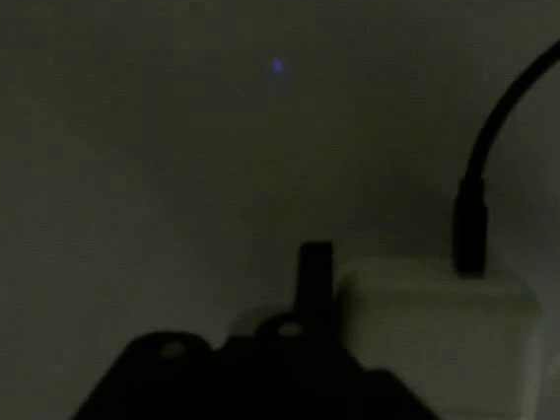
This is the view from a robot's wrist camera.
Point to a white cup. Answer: White cup not found
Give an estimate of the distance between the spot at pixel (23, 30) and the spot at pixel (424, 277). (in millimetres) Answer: 116 mm
